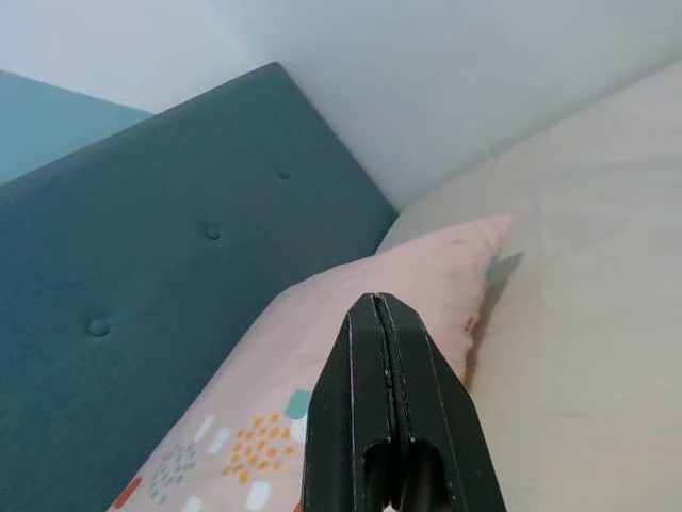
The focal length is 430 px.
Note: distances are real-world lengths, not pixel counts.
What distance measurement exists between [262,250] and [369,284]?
39.6cm

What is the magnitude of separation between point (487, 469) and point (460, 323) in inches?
15.59

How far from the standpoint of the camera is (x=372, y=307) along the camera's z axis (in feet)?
0.315

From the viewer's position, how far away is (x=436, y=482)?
65 mm

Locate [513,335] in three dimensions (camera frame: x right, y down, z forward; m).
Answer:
(0.193, 0.095, 0.486)

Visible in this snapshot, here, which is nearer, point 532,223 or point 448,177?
point 532,223

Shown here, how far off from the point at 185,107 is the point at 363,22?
0.386m

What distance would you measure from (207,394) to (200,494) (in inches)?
7.10

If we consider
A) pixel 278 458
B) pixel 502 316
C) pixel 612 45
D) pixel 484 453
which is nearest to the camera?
pixel 484 453

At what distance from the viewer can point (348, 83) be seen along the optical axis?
0.909m

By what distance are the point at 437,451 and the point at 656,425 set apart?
0.330 meters

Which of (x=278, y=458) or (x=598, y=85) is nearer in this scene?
(x=278, y=458)

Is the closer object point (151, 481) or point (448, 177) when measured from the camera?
point (151, 481)

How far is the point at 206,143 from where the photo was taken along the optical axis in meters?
0.863

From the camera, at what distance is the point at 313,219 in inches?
38.31

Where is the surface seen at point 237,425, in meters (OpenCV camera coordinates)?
(-0.102, 0.171, 0.423)

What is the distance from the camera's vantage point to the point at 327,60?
2.958ft

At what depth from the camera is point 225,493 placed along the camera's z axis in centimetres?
35.6

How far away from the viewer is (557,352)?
1.379 ft

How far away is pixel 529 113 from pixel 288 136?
51.0cm

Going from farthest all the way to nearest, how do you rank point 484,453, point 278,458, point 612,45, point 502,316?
point 612,45 > point 502,316 > point 278,458 > point 484,453

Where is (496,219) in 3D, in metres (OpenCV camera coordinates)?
(0.199, -0.041, 0.556)

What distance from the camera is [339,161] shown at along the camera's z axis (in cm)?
107.8
